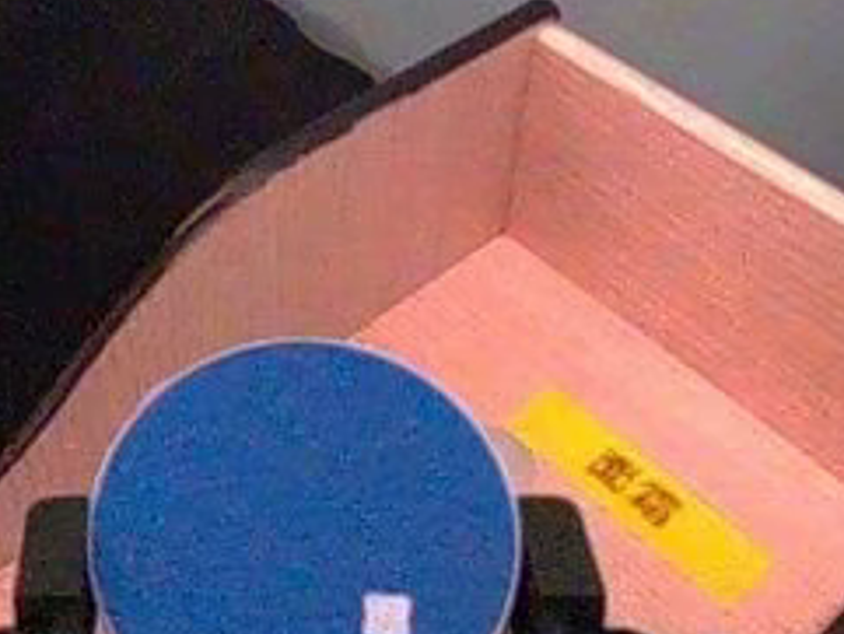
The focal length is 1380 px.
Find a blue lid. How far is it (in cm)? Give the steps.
Location: (306, 523)
Edge pixels: (92, 544), (516, 544)
Size in the image = 516 - 92 = 424 px
Real size ≈ 4.5 cm
Depth = focal length * real size / size in the image = 1380 * 4.5 / 424 = 14.6 cm
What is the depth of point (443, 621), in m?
0.141
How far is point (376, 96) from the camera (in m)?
0.241
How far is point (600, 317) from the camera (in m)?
0.274
